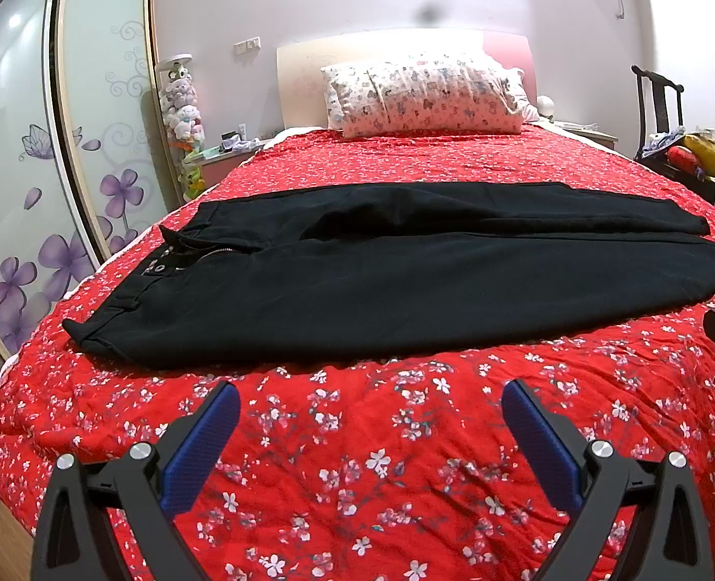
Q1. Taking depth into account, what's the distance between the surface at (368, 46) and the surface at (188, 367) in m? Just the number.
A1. 1.828

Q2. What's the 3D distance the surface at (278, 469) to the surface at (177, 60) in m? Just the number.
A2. 2.214

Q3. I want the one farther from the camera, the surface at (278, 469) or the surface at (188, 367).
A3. surface at (188, 367)

